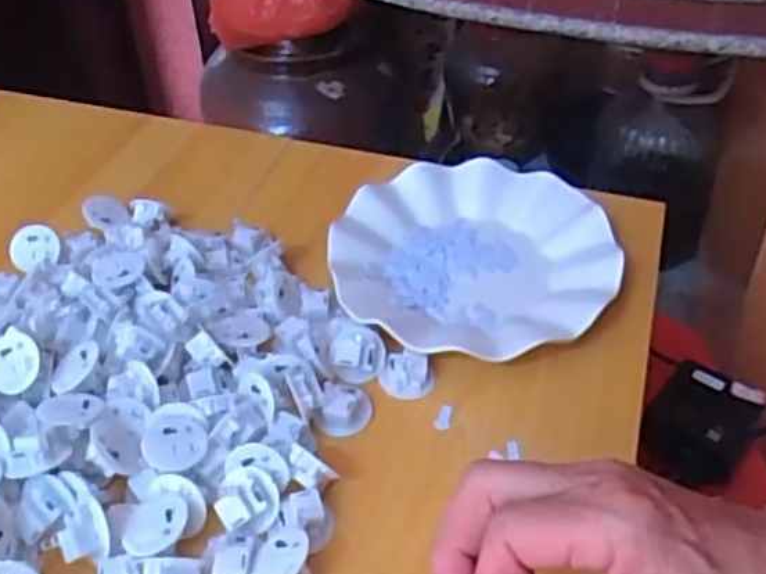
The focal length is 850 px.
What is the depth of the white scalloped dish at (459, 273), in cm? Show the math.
Edges: (327, 261), (625, 261)
True span ≈ 19.9 cm
Apparent span = 625 - 327 = 298 px
Distance from the camera = focal length × true span / apparent span = 850 × 19.9 / 298 = 56.8 cm
